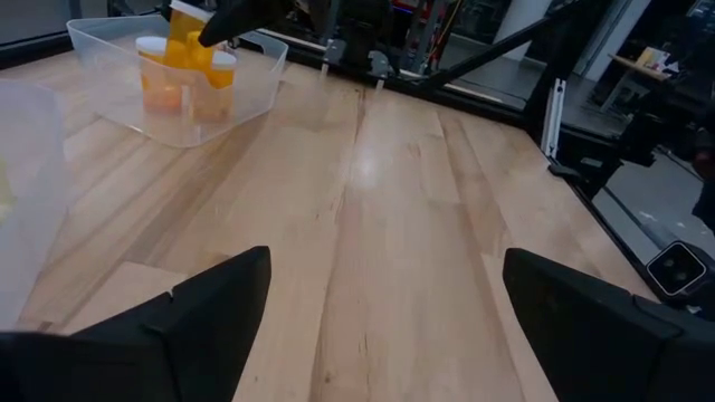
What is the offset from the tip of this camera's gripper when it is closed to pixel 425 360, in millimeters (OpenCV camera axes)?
(33, 85, 132)

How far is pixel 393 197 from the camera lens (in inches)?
15.55

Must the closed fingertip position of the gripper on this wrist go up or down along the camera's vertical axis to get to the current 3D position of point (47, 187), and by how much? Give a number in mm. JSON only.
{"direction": "up", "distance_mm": 30}

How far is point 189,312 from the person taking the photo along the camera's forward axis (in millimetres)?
66

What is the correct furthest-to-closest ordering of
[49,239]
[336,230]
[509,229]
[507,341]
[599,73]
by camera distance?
[599,73], [509,229], [336,230], [507,341], [49,239]

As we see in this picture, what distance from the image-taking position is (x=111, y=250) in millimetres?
242

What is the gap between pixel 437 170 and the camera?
1.572ft

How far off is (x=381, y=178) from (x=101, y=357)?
1.260ft

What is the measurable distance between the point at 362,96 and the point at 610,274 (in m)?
0.45

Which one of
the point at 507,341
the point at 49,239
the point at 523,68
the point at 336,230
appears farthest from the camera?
the point at 523,68

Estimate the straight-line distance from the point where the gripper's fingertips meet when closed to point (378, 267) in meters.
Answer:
0.19

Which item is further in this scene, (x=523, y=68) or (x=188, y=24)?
(x=523, y=68)

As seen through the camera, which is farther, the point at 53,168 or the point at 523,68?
the point at 523,68

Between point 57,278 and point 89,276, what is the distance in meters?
0.02

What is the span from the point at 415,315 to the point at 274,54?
0.45 m

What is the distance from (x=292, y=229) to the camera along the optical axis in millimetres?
309

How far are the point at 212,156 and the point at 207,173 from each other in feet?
0.10

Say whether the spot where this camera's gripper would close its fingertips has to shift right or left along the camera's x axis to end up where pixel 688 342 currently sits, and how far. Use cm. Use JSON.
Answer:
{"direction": "right", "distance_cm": 4.1}

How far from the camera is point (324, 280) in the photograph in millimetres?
273

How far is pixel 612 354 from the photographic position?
2.64 inches

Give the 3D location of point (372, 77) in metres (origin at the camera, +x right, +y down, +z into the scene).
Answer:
(0.024, -0.244, 0.693)

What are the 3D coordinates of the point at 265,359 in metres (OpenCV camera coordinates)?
(-0.056, 0.091, 0.212)

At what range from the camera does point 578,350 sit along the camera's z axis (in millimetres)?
76

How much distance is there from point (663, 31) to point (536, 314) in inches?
196.85

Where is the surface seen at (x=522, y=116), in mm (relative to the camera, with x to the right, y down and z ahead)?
(328, -178, 729)

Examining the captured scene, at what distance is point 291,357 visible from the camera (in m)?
0.22

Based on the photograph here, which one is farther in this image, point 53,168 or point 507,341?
point 507,341
